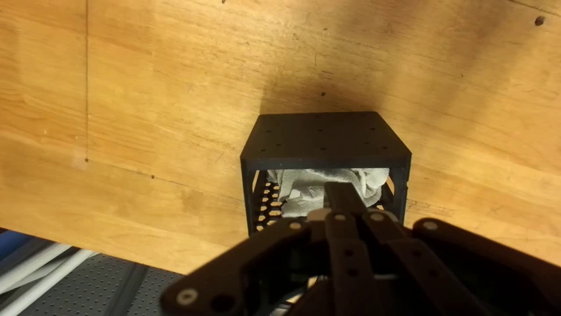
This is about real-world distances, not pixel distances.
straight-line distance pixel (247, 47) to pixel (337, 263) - 12.0in
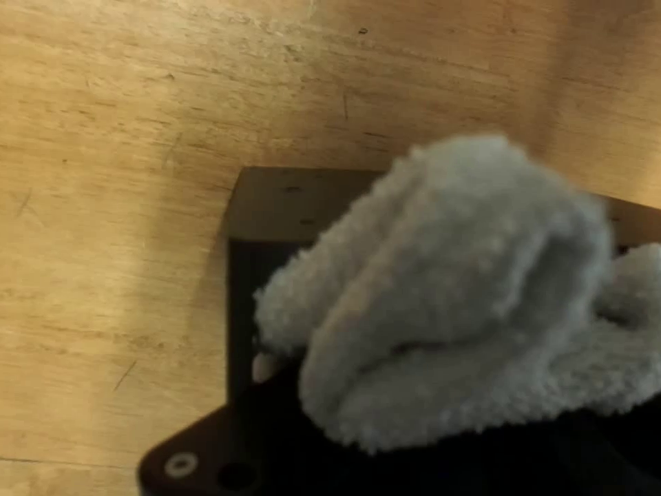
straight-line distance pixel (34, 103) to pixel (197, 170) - 2.7in
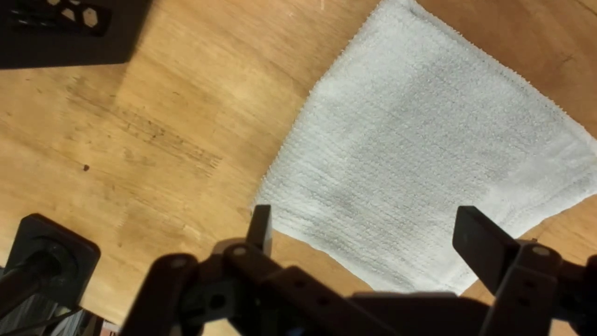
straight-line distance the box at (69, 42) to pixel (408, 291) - 12.7in
